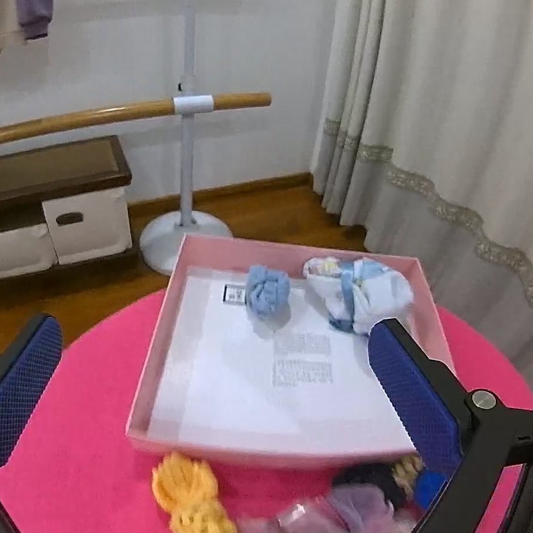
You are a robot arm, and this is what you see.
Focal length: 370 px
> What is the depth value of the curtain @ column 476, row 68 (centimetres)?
85.0 centimetres
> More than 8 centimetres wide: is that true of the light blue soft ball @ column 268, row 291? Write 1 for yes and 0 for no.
0
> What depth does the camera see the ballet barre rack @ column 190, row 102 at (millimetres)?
1131 millimetres
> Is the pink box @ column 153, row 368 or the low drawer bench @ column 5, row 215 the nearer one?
the pink box
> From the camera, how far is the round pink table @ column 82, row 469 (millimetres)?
221 millimetres
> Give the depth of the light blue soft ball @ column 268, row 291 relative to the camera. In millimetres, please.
356 millimetres
